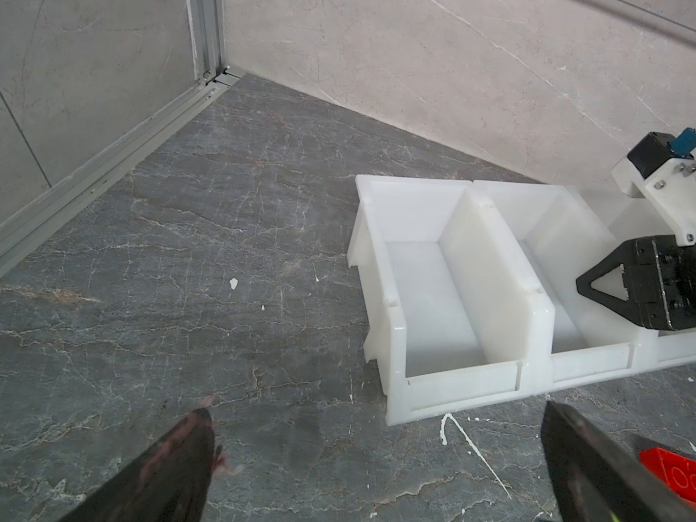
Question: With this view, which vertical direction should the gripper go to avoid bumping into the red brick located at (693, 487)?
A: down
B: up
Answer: B

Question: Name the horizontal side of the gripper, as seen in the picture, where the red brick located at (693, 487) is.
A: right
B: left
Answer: A

